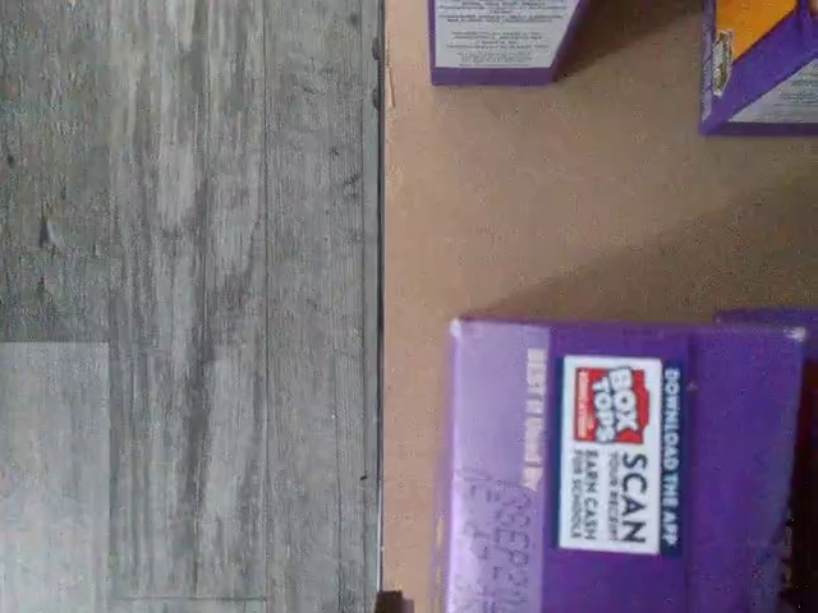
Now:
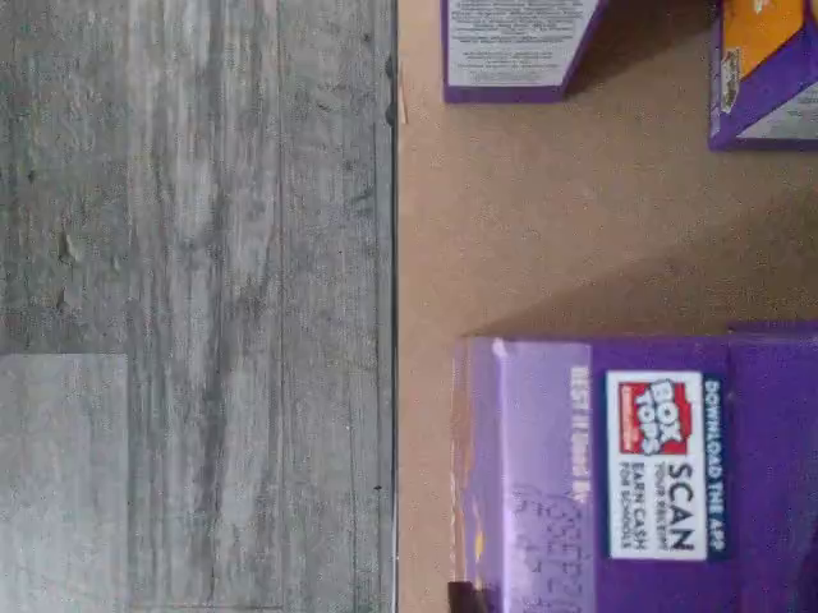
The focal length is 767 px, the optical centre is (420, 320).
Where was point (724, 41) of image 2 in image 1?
[716, 22]
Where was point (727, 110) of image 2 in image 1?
[719, 93]
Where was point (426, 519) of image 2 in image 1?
[412, 509]
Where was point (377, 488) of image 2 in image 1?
[363, 478]
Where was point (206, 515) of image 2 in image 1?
[189, 505]
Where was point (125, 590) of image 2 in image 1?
[107, 582]
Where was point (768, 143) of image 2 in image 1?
[760, 128]
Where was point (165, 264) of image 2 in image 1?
[148, 251]
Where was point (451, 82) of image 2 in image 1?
[439, 63]
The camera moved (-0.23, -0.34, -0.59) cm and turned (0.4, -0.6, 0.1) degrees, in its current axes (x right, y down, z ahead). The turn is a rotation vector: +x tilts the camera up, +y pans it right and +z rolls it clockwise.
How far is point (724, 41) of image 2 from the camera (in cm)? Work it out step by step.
Match in image 1: (716, 22)
Lens distortion: small
With the camera's turn undone = (716, 22) rotated by (-0.4, 0.6, -0.1) degrees = (724, 26)
Disparity in y = 26 - 41 = -15 px
Pixels from centre = 26 - 320 = -294 px
Depth = (focal length · move down - pixels from centre · move ahead) / disparity = (767 · (-0.34) - (-294) · (-0.59)) / (-15) = (-260.78 - 173.46) / (-15) = -434.24 / (-15) = 28.9 cm
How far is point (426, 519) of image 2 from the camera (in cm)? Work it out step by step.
Match in image 1: (412, 509)
Lens distortion: small
With the camera's turn undone = (412, 509) rotated by (-0.4, 0.6, -0.1) degrees = (420, 515)
Disparity in x = 420 - 426 = -6 px, too small to triangulate
Estimated depth ≈ 30.7 cm
